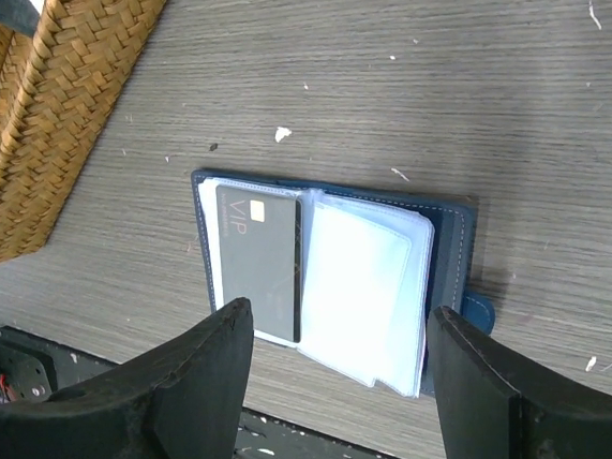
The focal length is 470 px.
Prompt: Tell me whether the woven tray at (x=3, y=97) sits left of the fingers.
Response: yes

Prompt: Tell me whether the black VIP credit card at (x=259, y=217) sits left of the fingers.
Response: yes

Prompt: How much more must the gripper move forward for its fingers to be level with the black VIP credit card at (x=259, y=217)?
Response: Approx. 9.1 centimeters.

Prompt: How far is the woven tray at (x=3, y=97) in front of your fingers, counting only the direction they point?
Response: Approximately 20.0 centimeters.

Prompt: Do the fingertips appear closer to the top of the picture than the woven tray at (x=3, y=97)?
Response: No.

